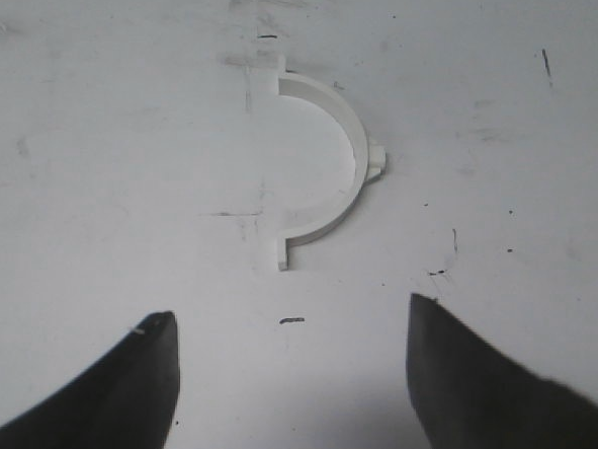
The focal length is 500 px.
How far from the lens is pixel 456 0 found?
1.306ft

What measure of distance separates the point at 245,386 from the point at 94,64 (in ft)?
0.841

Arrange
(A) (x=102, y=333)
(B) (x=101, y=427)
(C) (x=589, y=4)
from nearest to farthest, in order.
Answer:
(B) (x=101, y=427)
(A) (x=102, y=333)
(C) (x=589, y=4)

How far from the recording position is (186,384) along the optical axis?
29.9cm

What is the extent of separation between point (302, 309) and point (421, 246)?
8.9 cm

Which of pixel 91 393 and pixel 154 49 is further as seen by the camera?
pixel 154 49

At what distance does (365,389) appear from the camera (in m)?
0.302

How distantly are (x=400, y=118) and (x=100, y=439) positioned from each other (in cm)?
32.5

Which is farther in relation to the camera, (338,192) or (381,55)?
(381,55)

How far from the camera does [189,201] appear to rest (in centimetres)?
33.6

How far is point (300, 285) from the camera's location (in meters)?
0.320

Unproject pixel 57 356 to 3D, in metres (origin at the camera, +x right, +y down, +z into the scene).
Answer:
(-0.146, 0.079, 0.302)

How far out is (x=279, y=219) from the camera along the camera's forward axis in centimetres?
33.5

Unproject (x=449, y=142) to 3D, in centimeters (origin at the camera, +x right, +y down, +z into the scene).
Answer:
(10.7, -5.8, 35.7)

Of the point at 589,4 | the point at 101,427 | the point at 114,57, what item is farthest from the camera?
the point at 589,4

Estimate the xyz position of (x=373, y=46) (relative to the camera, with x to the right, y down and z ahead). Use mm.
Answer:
(57, -137, 382)

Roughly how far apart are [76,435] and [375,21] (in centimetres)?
38.2

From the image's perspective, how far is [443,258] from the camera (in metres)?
0.329

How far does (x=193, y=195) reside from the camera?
0.338 m

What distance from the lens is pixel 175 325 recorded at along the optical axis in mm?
115

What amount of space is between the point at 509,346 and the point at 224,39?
11.55 inches

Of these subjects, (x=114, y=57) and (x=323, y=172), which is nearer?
(x=323, y=172)

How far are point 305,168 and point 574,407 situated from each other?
28.2 cm
